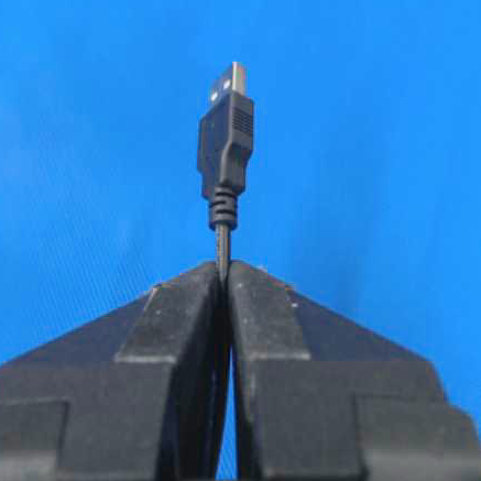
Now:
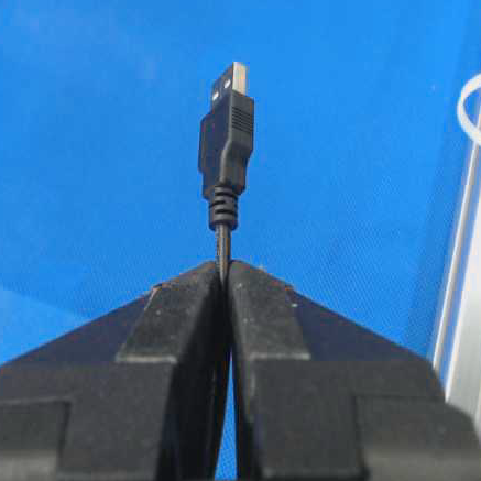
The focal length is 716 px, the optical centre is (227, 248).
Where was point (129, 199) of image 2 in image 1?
hidden
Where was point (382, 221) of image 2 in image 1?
hidden
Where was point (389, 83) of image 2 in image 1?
[439, 235]
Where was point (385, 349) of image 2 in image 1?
on the gripper
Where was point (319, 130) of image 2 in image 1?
[351, 304]
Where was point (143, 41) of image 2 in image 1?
[116, 181]
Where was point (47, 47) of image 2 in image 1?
out of view
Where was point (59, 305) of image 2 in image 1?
out of view
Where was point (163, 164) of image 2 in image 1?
hidden
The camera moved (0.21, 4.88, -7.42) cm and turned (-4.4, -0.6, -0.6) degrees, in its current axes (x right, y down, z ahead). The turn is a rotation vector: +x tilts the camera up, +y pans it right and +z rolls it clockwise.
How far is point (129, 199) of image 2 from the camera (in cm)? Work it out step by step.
Same point in image 1: hidden, so can't triangulate
Estimated depth ≈ 27.6 cm
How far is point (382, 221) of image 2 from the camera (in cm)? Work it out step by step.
Same point in image 1: hidden, so can't triangulate
Estimated depth ≈ 27.6 cm
